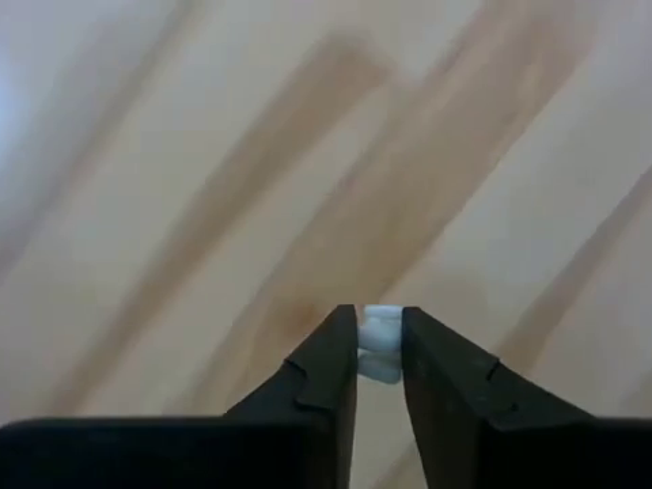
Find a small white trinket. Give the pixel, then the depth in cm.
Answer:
[379,333], 10.7 cm

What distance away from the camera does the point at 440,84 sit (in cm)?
17.0

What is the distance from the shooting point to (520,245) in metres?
0.166

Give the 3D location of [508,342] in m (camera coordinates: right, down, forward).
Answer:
(0.070, 0.038, 0.166)

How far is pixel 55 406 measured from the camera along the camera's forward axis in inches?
7.81

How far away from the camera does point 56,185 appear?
197 millimetres

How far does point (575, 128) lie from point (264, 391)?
15.6cm

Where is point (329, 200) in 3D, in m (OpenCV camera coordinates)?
(0.001, -0.018, 0.178)

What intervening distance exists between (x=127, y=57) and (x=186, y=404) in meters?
0.151

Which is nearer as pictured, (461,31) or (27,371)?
(461,31)

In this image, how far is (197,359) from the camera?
0.614 feet

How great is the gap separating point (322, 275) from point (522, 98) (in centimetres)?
10.3

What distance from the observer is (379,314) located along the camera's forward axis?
11.2 centimetres

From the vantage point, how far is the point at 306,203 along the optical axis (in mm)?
179

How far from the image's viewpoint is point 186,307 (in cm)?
18.8

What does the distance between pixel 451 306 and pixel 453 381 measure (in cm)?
10.6

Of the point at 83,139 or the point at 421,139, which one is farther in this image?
the point at 83,139
